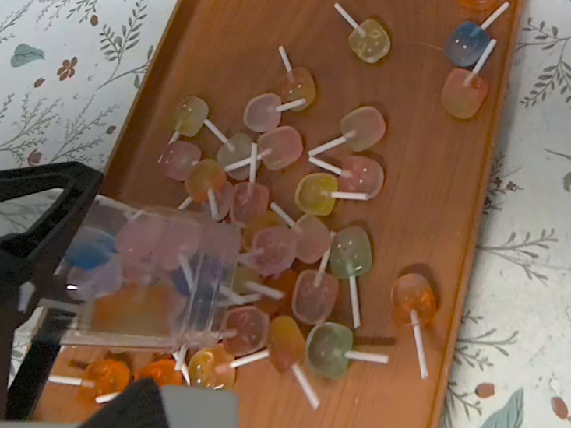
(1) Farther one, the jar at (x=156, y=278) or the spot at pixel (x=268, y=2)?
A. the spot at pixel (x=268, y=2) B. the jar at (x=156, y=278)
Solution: A
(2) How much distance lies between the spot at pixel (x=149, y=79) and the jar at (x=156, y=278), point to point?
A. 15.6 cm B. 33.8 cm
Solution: A
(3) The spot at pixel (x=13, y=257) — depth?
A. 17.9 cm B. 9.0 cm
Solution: A
